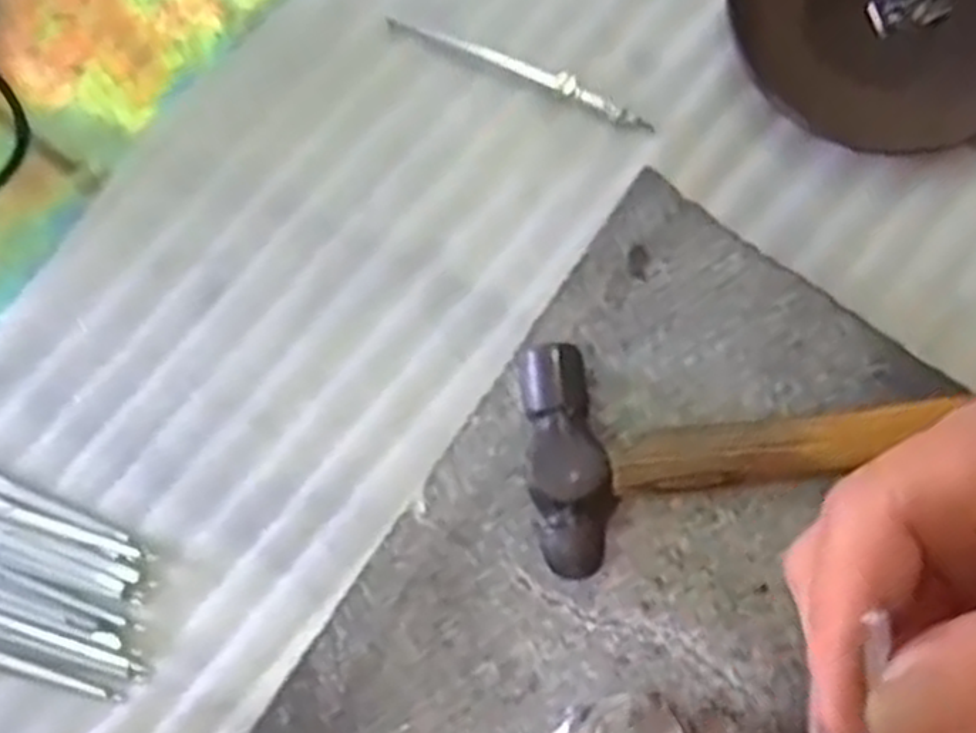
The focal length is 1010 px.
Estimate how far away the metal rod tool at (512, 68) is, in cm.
37.7
